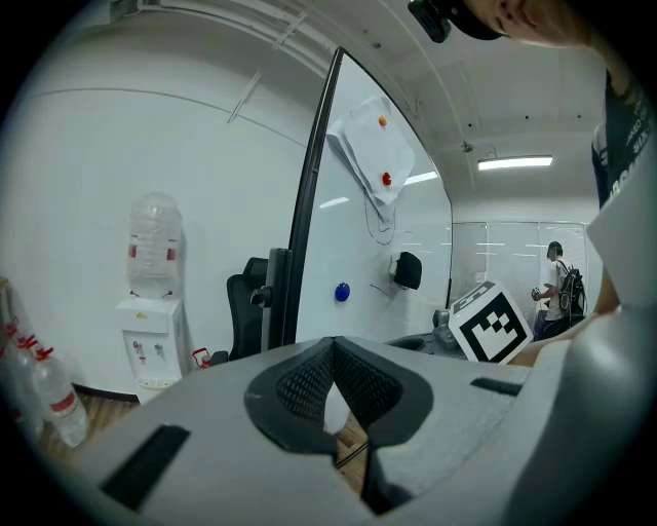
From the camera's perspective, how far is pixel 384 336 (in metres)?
0.350

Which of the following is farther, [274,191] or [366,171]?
[274,191]

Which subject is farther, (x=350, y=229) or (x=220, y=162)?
(x=220, y=162)

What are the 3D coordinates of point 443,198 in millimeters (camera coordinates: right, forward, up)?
(694, 778, 387)

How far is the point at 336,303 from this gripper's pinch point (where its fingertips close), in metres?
0.127

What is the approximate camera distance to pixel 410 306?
0.447 metres

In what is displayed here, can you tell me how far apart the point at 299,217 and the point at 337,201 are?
72 millimetres

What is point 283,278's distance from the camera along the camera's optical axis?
168 mm

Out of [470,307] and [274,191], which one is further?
[274,191]

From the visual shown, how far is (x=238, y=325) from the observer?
0.807 metres

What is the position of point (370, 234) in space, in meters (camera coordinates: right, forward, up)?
(0.076, 0.283, 0.052)

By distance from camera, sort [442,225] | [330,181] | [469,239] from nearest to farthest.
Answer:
[330,181], [442,225], [469,239]

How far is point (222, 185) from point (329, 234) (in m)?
1.027

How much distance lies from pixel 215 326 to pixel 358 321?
3.316ft

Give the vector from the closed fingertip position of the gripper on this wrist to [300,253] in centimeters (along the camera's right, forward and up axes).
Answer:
(-4.4, 7.9, 6.5)

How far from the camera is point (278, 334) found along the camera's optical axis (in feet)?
0.547

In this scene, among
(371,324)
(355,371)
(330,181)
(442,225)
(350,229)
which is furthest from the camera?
(442,225)

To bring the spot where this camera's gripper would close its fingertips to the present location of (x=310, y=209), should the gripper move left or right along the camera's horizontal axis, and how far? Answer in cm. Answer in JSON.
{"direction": "left", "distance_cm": 3.3}

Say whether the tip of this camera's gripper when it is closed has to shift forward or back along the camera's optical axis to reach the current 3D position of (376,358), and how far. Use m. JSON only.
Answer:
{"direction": "back", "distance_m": 0.034}

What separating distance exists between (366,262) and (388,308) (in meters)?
0.149

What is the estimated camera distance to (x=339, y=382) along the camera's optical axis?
0.306ft

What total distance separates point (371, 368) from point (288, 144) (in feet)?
4.953

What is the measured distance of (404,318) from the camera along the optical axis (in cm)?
42.7

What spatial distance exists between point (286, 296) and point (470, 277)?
1511mm

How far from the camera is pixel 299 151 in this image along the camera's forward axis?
1161mm

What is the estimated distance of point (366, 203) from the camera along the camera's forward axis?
0.895 ft

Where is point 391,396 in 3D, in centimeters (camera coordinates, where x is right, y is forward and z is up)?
(2.8, 5.5, -6.1)
